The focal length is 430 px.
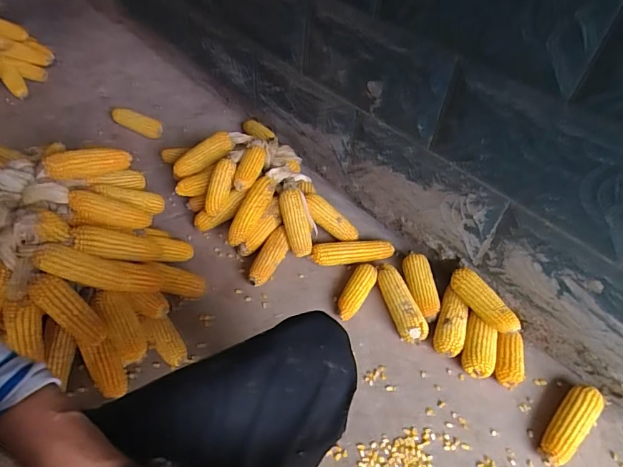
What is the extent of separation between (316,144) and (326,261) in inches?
14.15

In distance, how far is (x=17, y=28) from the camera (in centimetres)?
146.3

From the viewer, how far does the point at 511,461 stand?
801 mm

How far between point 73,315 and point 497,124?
0.823 meters

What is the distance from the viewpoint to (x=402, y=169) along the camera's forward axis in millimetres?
992

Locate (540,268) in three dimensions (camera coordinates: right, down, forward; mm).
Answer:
(443, 69, 827)

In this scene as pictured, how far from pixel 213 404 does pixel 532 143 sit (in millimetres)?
649

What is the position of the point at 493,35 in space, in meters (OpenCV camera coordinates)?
(0.295, -0.321, 0.692)

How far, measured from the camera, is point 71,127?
1.393 meters

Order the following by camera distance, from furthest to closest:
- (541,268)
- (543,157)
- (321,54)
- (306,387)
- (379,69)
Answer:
(321,54)
(379,69)
(541,268)
(543,157)
(306,387)

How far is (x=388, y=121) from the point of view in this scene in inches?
37.44

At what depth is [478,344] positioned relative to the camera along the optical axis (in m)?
0.900

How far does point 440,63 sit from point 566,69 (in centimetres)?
22.2

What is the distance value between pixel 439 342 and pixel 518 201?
13.06 inches

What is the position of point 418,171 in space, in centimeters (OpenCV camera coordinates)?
(23.6, -13.7, 94.2)

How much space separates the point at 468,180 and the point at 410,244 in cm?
29.4

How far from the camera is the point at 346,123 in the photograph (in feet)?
3.496

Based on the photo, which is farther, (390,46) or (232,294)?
(232,294)

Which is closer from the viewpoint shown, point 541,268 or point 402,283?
point 541,268

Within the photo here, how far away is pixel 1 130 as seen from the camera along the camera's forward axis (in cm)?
139.8

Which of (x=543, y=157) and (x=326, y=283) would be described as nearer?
(x=543, y=157)

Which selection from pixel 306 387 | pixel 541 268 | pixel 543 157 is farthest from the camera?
pixel 541 268

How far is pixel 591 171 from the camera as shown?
66.9cm
